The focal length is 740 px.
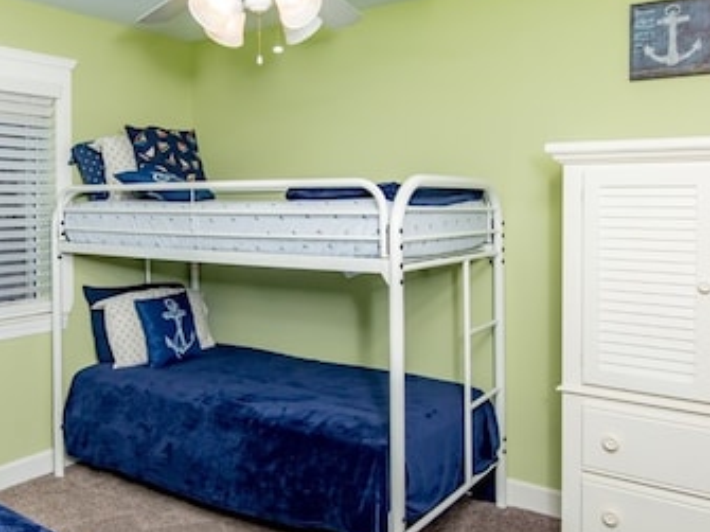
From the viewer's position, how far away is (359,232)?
255 centimetres

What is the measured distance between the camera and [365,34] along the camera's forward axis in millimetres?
3635

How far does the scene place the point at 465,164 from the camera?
3408 mm

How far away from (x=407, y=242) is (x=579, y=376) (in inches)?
30.8

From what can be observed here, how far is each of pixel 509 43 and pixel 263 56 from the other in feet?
4.39

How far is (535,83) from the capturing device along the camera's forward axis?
3.23 meters

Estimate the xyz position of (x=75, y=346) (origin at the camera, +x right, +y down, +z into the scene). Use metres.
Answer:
(-1.40, 0.40, 3.58)

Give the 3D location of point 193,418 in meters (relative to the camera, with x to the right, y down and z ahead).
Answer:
(-0.67, 0.63, 3.01)

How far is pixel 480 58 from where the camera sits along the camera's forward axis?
3348 mm

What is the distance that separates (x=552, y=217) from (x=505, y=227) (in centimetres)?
20

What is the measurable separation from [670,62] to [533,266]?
92 cm

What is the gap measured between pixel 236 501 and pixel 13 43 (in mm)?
2270

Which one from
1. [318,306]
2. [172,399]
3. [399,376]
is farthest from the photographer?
[318,306]

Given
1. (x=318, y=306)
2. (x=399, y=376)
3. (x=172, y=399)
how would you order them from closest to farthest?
(x=399, y=376)
(x=172, y=399)
(x=318, y=306)

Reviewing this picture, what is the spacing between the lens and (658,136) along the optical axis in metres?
2.99

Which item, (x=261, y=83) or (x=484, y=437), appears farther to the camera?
(x=261, y=83)

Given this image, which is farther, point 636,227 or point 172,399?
point 172,399

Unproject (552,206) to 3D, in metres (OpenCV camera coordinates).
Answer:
(0.80, -0.24, 3.20)

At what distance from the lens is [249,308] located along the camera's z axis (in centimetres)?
402

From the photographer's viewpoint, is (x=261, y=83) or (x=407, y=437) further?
(x=261, y=83)

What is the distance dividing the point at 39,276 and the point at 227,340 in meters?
1.10

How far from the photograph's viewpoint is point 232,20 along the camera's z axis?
232cm

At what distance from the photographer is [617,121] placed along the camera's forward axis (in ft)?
10.1
